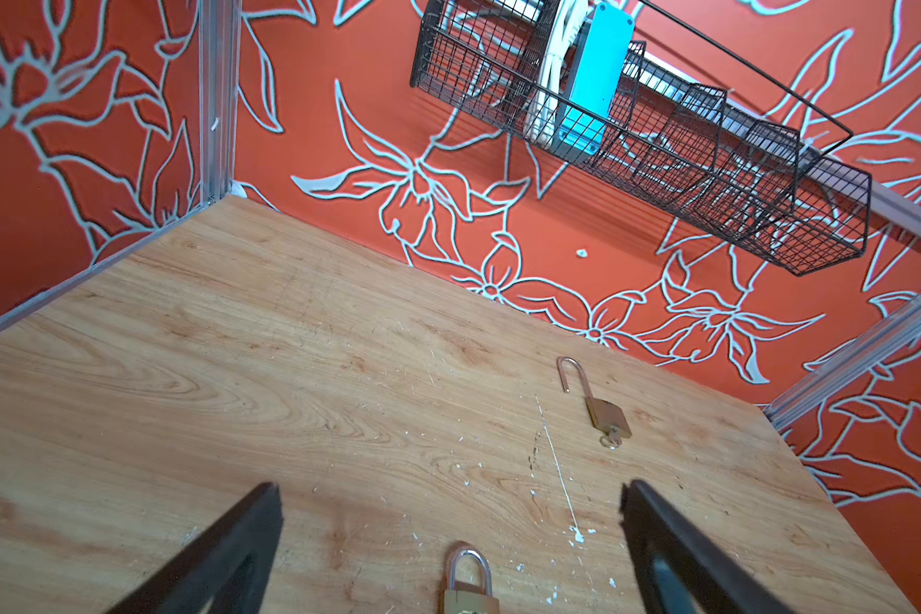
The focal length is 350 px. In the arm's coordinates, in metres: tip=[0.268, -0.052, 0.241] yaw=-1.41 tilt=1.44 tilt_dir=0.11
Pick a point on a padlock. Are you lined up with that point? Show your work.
Padlock: pixel (469, 587)
Spot straight below the gripper: below the picture
Gap right in the picture ≈ 0.116 m
Gap up in the picture ≈ 0.065 m
Picture right, in the arm's axes = (cos(yaw), sin(yaw)) = (cos(-1.41), sin(-1.41)) = (0.160, -0.987)
Picture up, in the arm's axes = (-sin(yaw), cos(yaw)) = (0.987, 0.160)
Move = gap right * picture right + gap up * picture up = 0.116 * (0.160, -0.987) + 0.065 * (0.987, 0.160) = (0.083, -0.104) m
New position = tip + move = (0.268, -0.052) + (0.083, -0.104) = (0.351, -0.156) m
Distance to move = sqrt(0.083^2 + (-0.104)^2) = 0.133 m
Lined up (within 0.02 m)? 0.133 >= 0.02, so no
